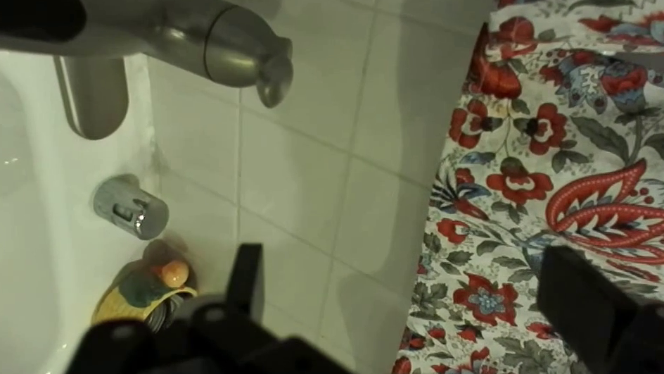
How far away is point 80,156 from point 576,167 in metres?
0.404

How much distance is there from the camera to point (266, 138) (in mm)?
444

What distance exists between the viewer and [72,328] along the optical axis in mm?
538

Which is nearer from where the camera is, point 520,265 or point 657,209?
point 657,209

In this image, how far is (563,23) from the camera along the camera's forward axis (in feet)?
0.615

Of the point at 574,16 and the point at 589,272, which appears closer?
the point at 589,272

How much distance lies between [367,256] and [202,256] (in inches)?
8.86

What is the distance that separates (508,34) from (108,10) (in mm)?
159

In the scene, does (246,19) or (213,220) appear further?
(213,220)

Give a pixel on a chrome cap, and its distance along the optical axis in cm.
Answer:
(130,208), 47.2 cm

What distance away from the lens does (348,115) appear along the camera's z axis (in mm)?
387

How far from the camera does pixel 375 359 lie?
1.614ft

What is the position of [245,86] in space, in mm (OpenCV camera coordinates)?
(-56, -64, 330)

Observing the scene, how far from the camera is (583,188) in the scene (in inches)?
9.53

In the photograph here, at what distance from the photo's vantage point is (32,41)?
17.3cm

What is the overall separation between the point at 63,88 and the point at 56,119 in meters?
0.028

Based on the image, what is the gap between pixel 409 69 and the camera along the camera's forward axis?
13.60 inches

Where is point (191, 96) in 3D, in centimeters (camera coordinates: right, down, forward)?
(-13.0, -8.4, 47.2)

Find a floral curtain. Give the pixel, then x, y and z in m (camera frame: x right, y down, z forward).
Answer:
(516,186), at (0.090, 0.000, 0.257)
